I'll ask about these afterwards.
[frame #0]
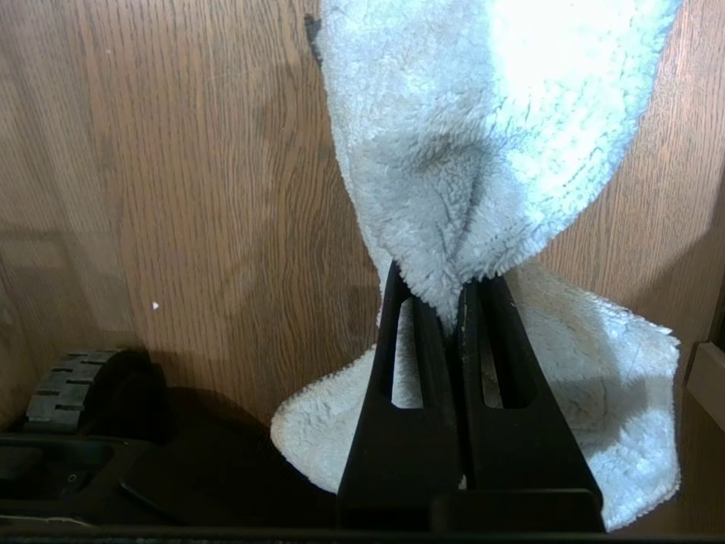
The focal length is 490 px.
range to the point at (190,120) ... 18.2 inches
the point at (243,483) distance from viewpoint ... 18.0 inches
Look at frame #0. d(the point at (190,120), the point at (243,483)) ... 13.5 inches
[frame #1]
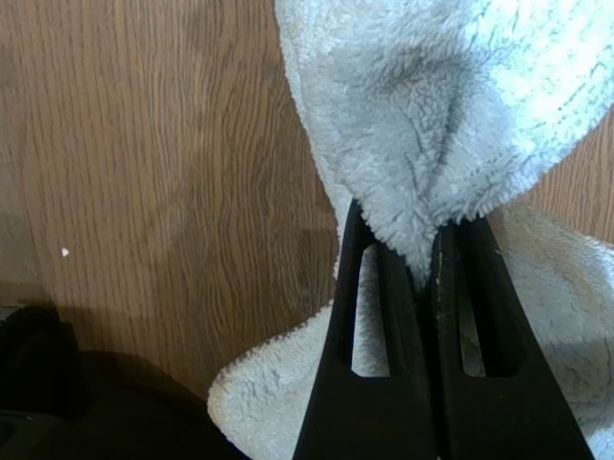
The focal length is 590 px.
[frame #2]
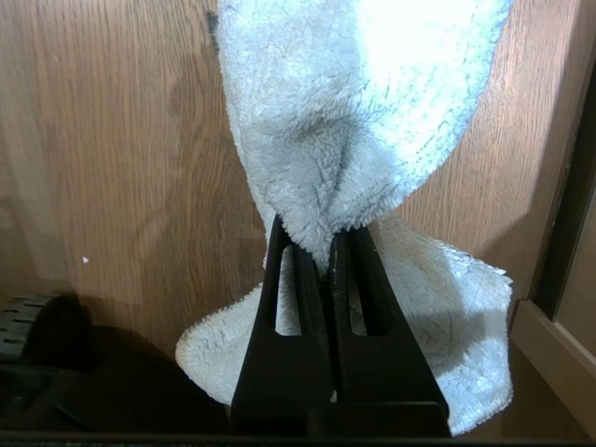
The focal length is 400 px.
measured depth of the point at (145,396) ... 18.2 inches
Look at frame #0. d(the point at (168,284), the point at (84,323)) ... 4.5 inches
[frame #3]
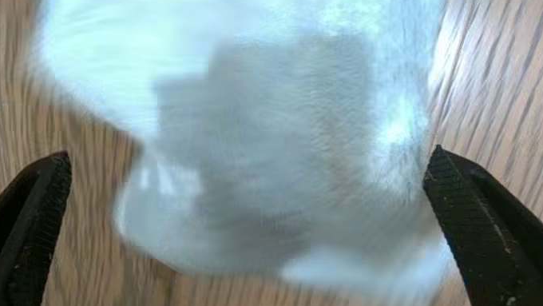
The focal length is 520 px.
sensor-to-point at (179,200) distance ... 9.6 inches
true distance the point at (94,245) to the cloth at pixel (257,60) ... 5.4 inches
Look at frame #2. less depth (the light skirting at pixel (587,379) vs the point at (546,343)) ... the light skirting at pixel (587,379)
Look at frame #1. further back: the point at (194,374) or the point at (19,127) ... the point at (194,374)
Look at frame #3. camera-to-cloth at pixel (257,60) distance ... 9.0 inches
